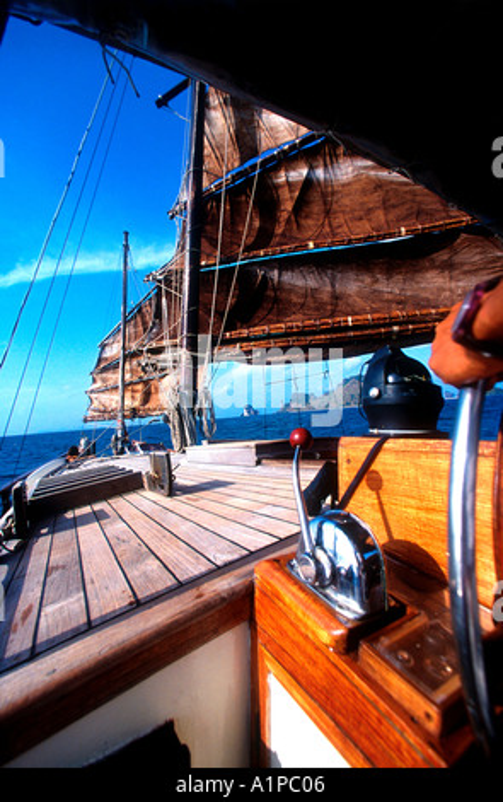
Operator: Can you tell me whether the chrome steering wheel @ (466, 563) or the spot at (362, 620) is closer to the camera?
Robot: chrome steering wheel @ (466, 563)
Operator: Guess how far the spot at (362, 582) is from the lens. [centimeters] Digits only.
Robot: 57.0
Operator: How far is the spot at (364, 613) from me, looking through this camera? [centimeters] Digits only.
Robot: 56.3
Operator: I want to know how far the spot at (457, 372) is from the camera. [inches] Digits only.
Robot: 15.9
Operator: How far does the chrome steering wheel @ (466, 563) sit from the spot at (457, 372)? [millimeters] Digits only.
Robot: 210
